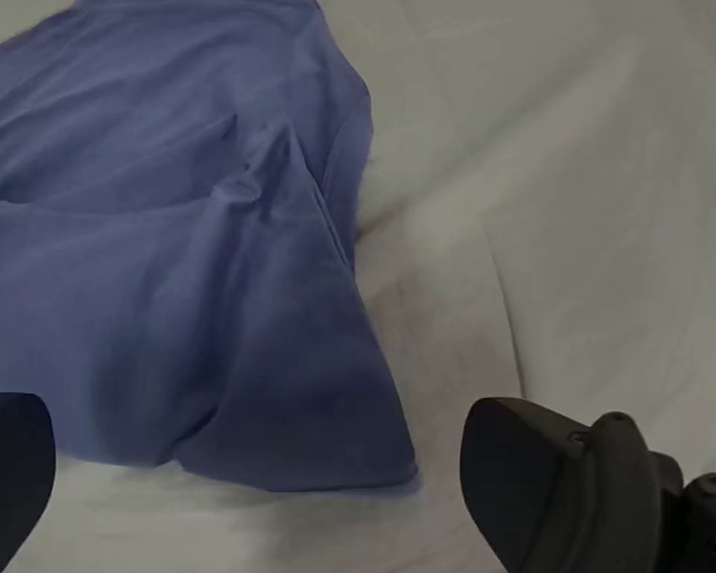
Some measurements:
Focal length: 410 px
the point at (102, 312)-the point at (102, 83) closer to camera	The point at (102, 312)
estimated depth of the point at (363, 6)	26.4 cm
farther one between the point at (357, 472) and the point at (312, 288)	The point at (312, 288)
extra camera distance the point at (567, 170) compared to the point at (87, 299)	4.4 cm
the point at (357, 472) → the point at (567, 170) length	17.7 cm
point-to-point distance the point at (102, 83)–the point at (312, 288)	20.7 cm
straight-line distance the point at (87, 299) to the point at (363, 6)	27.6 cm
